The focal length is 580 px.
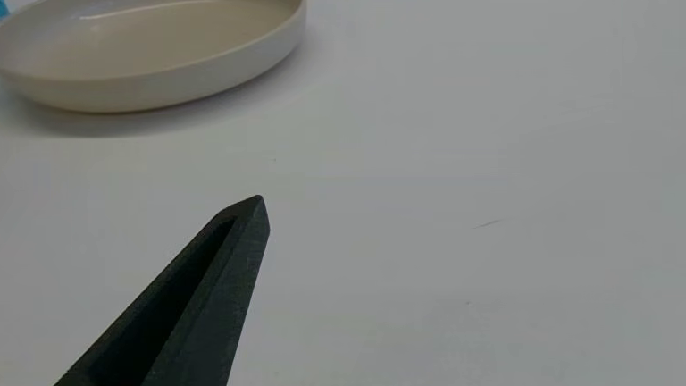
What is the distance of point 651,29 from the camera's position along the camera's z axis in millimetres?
444

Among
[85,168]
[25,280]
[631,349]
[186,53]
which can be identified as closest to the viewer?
[631,349]

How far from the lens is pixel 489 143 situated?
347 mm

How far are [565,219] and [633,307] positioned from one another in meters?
0.063

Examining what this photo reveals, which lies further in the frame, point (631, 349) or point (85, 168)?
point (85, 168)

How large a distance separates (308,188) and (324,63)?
146 millimetres

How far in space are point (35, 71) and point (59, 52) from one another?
40mm

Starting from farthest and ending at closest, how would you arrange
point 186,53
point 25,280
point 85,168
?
point 186,53 → point 85,168 → point 25,280

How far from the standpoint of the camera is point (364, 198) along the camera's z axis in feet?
1.052

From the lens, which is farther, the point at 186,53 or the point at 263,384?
the point at 186,53

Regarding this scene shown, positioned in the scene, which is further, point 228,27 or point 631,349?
point 228,27

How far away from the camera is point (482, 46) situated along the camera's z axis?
44.4cm

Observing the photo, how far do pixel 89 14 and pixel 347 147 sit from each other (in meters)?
0.263

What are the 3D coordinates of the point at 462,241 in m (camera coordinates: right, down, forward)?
(0.061, 0.025, 0.287)

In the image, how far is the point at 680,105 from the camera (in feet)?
1.179

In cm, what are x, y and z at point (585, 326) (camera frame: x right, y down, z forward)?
(10.7, 5.9, 23.9)

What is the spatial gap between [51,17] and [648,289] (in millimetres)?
453

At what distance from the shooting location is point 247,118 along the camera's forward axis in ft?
1.291

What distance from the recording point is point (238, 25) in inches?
18.86

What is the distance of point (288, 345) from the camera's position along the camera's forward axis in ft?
0.835

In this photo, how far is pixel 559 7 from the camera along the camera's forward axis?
0.490 metres

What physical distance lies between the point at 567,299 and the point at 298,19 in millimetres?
269

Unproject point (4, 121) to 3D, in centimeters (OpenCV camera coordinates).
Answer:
(-21.6, -4.4, 41.8)
